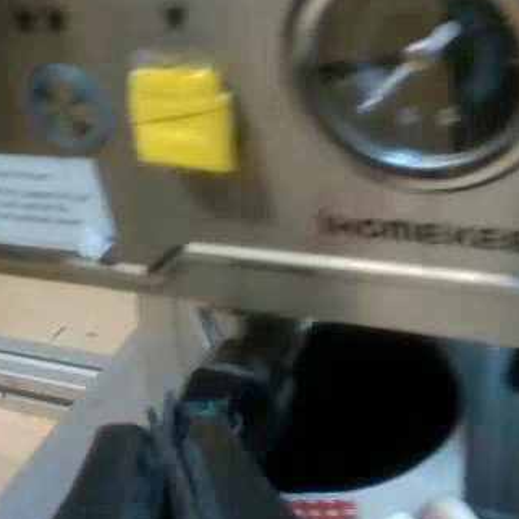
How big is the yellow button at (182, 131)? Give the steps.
True span ≈ 1.8 cm
Edges: (181, 69), (183, 167)
Span in pixels = √((183 - 181)² + (167 - 69)²) = 98 px
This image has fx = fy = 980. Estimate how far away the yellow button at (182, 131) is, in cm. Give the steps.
Depth = focal length × true span / span in pixels = 980 × 1.8 / 98 = 18.0 cm
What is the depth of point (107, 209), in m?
0.209
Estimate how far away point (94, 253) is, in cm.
21.8
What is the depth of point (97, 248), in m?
0.217
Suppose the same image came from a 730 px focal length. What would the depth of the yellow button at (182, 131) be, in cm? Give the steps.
Depth = focal length × true span / span in pixels = 730 × 1.8 / 98 = 13.4 cm
